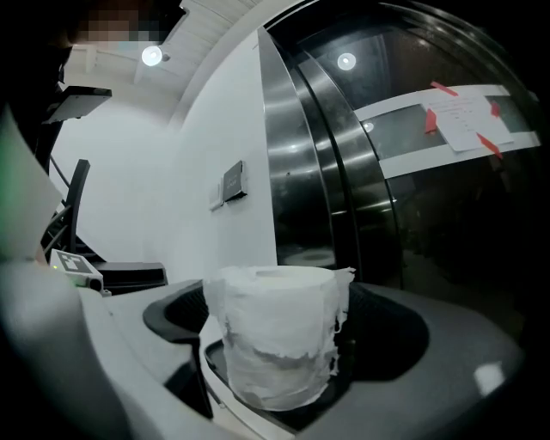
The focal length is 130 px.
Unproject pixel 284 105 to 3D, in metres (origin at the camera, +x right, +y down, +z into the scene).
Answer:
(0.015, -0.195, 0.179)

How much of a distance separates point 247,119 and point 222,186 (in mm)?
221

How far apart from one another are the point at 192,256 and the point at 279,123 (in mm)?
545

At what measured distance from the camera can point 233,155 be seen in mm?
348

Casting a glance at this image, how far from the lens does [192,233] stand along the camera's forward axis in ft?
1.56

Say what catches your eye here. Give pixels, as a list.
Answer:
- roll (275,339)

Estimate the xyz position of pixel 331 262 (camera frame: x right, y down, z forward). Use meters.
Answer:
(0.056, 0.044, 0.123)

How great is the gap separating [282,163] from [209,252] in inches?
13.82

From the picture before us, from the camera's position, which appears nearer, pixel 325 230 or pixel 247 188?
pixel 325 230

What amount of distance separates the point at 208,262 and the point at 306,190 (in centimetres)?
37.9

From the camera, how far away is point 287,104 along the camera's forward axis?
176 mm

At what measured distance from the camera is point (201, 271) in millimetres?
403

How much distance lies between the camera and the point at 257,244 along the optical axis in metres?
0.25

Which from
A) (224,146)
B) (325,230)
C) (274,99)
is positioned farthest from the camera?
(224,146)

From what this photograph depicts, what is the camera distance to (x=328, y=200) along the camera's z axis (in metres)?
0.13

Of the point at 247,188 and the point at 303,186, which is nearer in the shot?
the point at 303,186

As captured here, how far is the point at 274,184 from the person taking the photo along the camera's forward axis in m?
0.18

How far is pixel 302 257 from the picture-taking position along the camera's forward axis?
143mm
